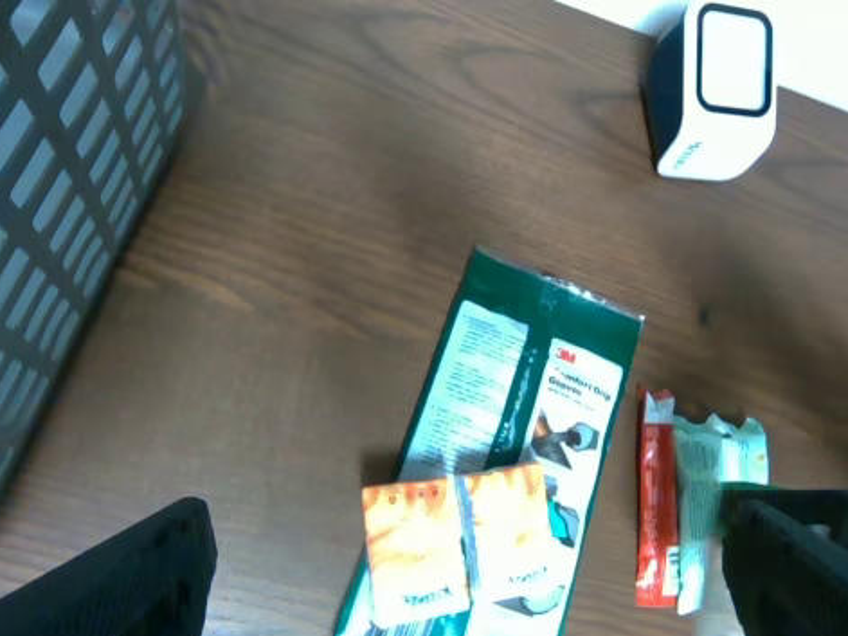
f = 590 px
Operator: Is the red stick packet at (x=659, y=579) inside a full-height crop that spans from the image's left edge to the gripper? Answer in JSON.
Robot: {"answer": "no"}
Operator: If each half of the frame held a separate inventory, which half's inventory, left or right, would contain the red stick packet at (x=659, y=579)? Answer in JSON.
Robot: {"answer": "right"}
